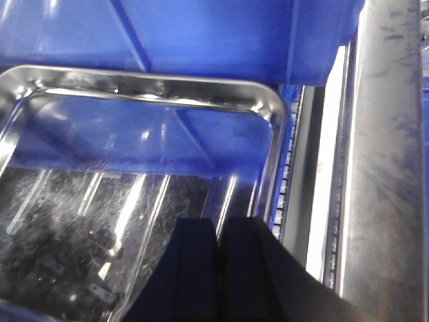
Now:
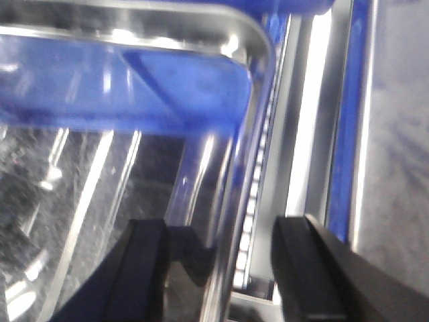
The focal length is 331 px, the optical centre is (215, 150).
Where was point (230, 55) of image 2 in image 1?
[257, 111]
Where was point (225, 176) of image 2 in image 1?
[251, 206]
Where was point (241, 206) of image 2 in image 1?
[267, 215]
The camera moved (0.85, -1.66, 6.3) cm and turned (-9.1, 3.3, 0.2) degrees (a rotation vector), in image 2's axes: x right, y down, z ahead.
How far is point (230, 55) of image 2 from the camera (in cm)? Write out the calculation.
Match in image 1: (257, 111)
Lens distortion: small
With the camera's turn undone = (257, 111) rotated by (9.1, -3.3, -0.2) degrees = (239, 56)
Disparity in x = 239 − 230 = 9 px, too small to triangulate
Depth ≈ 15.6 cm
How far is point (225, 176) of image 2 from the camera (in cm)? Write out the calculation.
Match in image 1: (251, 206)
Lens distortion: small
With the camera's turn undone = (251, 206) rotated by (9.1, -3.3, -0.2) degrees = (232, 153)
Disparity in y = 153 − 176 = -23 px
Pixels from centre = 153 − 150 = 3 px
Depth = (focal length × move down − pixels from centre × move ahead) / disparity = (331 × (-1.66) − 3 × 6.3) / (-23) = (-549.46 − 18.9) / (-23) = -568.36 / (-23) = 24.7 cm
